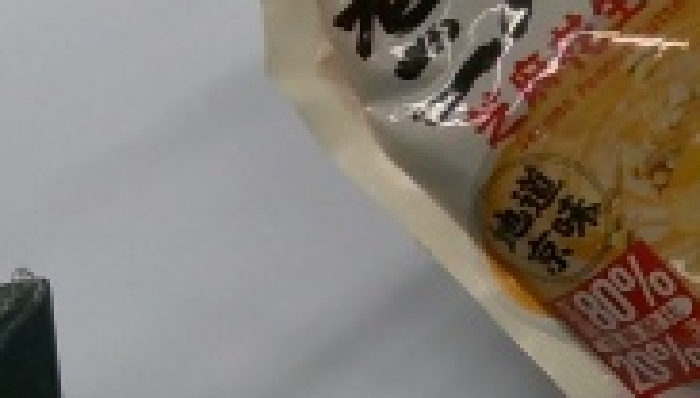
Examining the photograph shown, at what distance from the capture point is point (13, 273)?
23.1 cm

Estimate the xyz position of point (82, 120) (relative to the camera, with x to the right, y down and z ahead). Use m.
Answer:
(-0.089, -0.026, 0.275)

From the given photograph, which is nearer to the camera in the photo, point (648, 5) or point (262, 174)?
point (648, 5)

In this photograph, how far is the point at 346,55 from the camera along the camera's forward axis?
0.492ft

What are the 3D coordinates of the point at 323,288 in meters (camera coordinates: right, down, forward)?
(-0.007, 0.024, 0.215)

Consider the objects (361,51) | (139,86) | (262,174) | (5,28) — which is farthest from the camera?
(5,28)

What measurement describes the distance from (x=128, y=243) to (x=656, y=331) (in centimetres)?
14.4

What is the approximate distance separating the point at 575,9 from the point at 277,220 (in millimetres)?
110

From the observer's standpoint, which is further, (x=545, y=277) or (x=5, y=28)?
(x=5, y=28)

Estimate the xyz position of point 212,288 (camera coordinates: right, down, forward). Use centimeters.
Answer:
(-3.7, 2.4, 21.9)

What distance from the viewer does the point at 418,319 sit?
8.06 inches

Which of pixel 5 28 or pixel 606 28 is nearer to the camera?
pixel 606 28

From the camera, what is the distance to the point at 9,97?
0.289m

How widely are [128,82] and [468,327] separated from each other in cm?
15.3

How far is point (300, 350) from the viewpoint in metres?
0.202

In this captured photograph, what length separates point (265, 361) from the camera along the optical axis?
0.201 metres

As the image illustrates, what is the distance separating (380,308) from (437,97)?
2.93 inches

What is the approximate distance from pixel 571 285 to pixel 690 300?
0.022m

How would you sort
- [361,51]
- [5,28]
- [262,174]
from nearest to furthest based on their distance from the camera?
[361,51]
[262,174]
[5,28]

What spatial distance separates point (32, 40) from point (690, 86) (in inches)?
9.62

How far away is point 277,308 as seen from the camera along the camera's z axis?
212 millimetres

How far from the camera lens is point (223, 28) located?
0.302m

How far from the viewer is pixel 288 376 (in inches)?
7.78
